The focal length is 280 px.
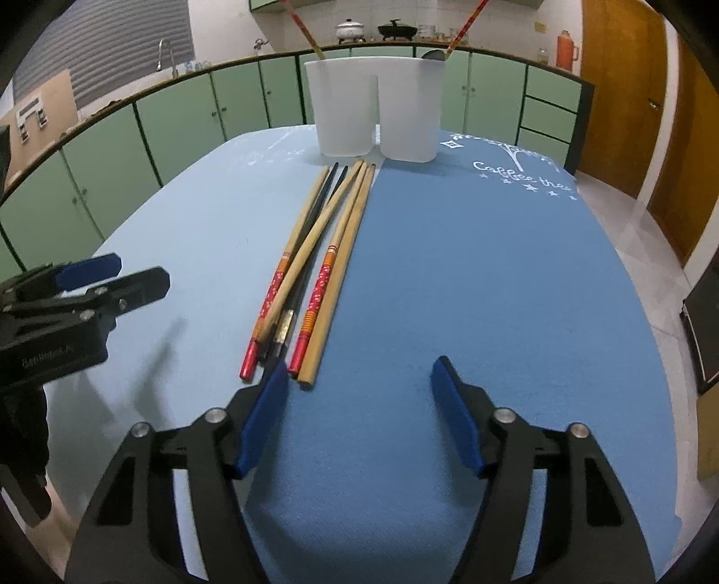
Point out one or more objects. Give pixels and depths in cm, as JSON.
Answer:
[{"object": "white two-part holder", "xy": [378, 112], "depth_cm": 25.8}, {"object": "darker blue mat", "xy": [494, 279], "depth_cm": 15.9}]

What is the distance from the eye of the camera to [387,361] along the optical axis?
5.02 inches

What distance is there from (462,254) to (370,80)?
0.675 feet

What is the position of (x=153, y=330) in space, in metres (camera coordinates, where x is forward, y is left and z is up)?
(0.144, 0.137, -0.024)

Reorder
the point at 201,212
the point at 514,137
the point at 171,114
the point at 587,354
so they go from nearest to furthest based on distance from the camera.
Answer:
the point at 587,354, the point at 201,212, the point at 171,114, the point at 514,137

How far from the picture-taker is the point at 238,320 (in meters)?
0.15

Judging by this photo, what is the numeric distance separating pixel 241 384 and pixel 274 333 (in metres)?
0.03

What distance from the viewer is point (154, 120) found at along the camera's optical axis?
2.893 feet

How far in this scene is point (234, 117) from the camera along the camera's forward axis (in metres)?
1.32

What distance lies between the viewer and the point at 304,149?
32.5 centimetres

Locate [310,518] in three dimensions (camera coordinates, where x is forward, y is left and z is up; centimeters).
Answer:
(8.0, 1.9, -8.8)

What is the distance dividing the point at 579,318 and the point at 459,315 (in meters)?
0.09

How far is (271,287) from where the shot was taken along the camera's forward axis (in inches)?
6.17

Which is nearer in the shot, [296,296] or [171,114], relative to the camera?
[296,296]

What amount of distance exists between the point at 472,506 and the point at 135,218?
0.43 meters

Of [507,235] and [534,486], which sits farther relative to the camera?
[507,235]

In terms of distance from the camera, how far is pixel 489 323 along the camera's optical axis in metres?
0.14

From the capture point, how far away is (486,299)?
0.15m
